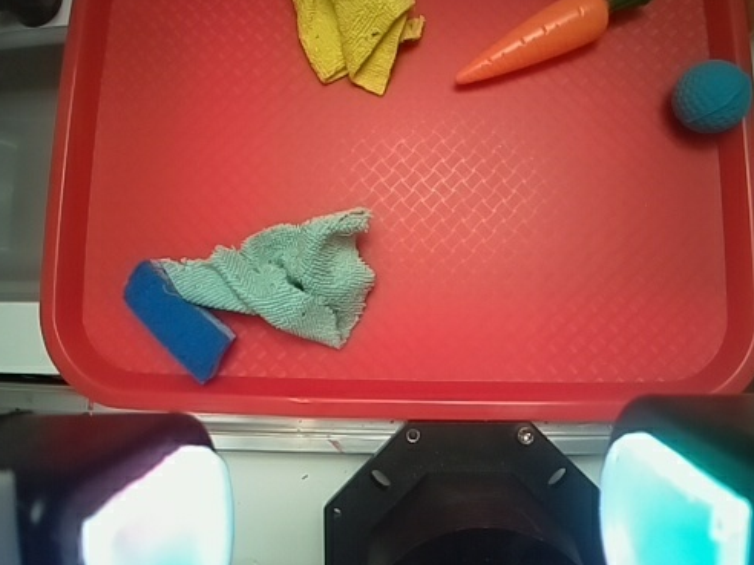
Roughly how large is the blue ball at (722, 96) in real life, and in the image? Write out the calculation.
Actual size ≈ 4.1 cm
Opposite edges: (673, 96), (751, 96)
Size in pixels = 751 − 673 = 78 px
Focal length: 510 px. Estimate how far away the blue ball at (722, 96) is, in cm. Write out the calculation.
Depth = focal length × actual size / size in pixels = 510 × 4.1 / 78 = 26.8 cm
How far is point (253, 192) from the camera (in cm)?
29.2
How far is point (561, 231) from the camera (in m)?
0.284
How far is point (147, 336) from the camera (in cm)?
28.8
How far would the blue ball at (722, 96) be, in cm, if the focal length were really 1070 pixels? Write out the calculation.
Depth = focal length × actual size / size in pixels = 1070 × 4.1 / 78 = 56.2 cm
